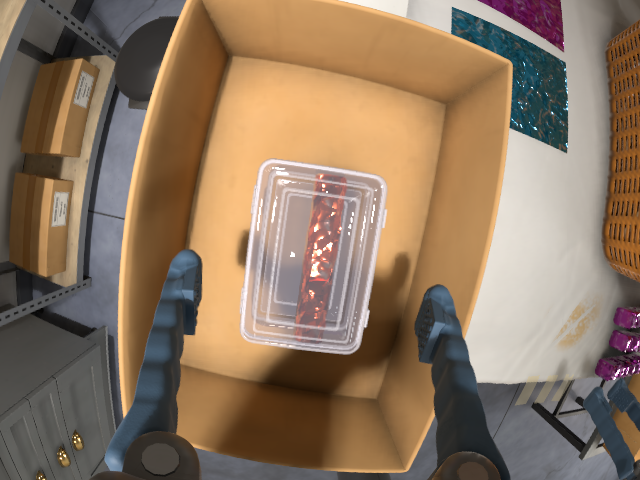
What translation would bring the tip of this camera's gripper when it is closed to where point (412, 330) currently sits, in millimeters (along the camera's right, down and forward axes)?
(91, 55, 104)

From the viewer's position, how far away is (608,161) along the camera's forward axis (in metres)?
0.316

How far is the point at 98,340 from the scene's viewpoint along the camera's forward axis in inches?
38.62

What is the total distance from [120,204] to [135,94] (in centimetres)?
52.7

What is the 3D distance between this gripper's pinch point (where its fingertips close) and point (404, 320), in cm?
16.6

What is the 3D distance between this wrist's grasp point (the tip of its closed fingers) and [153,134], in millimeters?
145

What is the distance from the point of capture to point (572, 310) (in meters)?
0.334

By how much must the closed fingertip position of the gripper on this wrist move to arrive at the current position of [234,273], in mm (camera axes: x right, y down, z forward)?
(-79, 3, 123)

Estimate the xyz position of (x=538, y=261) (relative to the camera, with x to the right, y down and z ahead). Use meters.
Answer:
(0.269, 0.026, 0.322)

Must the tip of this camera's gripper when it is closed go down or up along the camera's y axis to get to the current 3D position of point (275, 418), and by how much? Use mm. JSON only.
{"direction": "down", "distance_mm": 134}

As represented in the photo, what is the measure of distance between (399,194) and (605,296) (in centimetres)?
38.9

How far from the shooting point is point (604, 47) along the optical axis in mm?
297

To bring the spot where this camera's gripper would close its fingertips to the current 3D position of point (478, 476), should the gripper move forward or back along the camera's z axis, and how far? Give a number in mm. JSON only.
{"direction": "back", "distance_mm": 117}

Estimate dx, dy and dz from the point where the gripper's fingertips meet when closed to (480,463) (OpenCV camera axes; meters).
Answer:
(0.047, 0.030, -0.113)

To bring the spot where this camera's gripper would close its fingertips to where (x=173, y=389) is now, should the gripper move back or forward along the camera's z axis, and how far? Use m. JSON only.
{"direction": "back", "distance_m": 0.091}

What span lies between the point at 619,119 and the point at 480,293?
1.151ft

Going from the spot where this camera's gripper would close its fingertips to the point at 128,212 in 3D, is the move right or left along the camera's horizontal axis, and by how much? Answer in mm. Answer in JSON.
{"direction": "left", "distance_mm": 118}

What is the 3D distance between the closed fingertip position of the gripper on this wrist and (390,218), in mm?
154

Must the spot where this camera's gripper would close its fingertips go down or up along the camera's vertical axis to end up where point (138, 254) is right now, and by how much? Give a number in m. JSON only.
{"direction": "up", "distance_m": 0.020}

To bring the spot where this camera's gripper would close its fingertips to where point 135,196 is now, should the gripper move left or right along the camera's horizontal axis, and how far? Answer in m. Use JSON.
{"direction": "left", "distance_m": 0.114}
